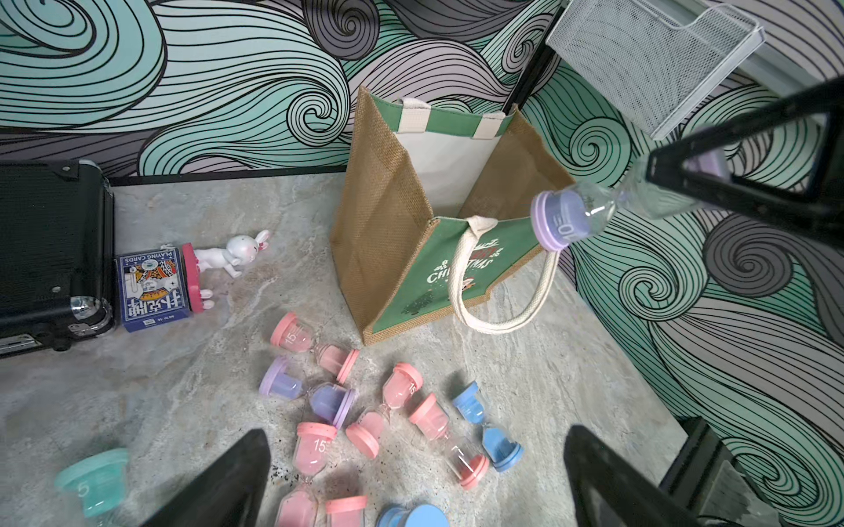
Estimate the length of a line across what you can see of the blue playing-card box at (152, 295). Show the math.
Real size ≈ 9.2 cm
Edge pixels: (146, 251), (157, 325)
Apparent size = sqrt((157 - 146)^2 + (325 - 251)^2) = 75 px
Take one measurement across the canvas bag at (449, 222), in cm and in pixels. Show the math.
Real size ≈ 28.5 cm
Edge pixels: (435, 319), (466, 113)
Apparent size = sqrt((466 - 435)^2 + (319 - 113)^2) = 208 px
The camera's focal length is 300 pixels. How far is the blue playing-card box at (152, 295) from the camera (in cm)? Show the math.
Distance = focal length * real size / apparent size = 300 * 9.2 / 75 = 36.8 cm
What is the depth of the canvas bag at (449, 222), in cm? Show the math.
Distance = focal length * real size / apparent size = 300 * 28.5 / 208 = 41.1 cm
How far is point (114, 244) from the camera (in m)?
0.365
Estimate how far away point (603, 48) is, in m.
0.524
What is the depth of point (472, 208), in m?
0.550
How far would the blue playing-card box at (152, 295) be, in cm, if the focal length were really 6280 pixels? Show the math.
Distance = focal length * real size / apparent size = 6280 * 9.2 / 75 = 770.3 cm
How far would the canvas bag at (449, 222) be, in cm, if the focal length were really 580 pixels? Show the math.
Distance = focal length * real size / apparent size = 580 * 28.5 / 208 = 79.5 cm
